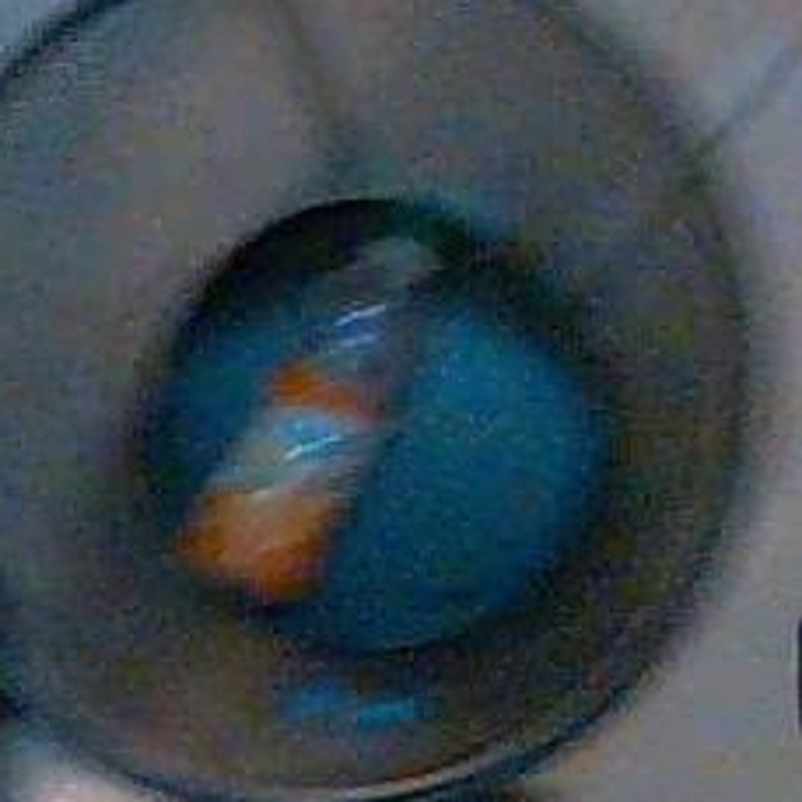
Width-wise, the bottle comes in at 54 mm.
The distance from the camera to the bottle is 614 mm.
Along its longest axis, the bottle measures 169 mm.
